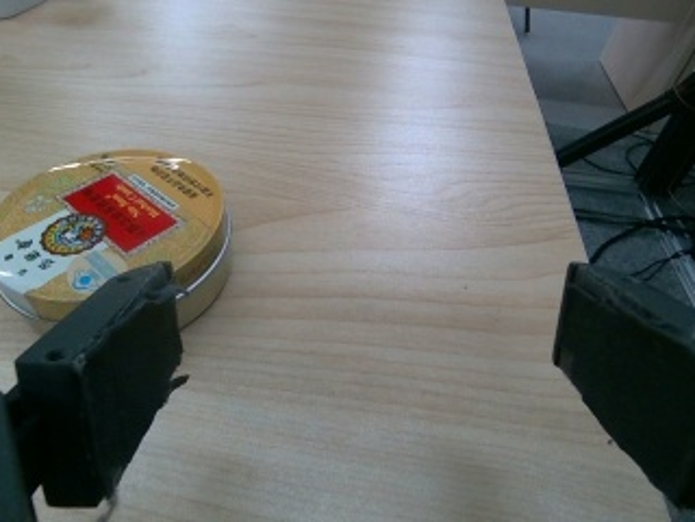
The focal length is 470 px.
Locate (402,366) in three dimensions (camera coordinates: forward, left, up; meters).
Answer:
(0.138, -0.016, -0.031)

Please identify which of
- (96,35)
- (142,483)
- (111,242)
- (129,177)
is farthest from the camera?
(96,35)

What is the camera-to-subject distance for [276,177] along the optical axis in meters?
0.199

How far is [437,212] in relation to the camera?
189mm

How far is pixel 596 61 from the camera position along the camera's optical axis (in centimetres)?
170.0

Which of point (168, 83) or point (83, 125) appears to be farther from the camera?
point (168, 83)

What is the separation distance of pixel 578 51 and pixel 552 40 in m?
0.113

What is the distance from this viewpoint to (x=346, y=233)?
0.580 feet

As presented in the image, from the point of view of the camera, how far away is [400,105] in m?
0.247

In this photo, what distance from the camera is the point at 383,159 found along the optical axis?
212 millimetres

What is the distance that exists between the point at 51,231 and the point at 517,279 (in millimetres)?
150

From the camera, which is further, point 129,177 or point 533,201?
point 533,201

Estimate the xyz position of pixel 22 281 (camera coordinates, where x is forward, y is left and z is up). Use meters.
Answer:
(0.120, 0.086, -0.005)

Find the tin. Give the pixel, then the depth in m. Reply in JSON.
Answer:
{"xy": [109, 231], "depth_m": 0.135}

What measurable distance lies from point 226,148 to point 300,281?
8.7 cm

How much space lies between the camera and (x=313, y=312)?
0.493ft

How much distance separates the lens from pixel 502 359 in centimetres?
14.2

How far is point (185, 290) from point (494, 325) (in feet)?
0.311
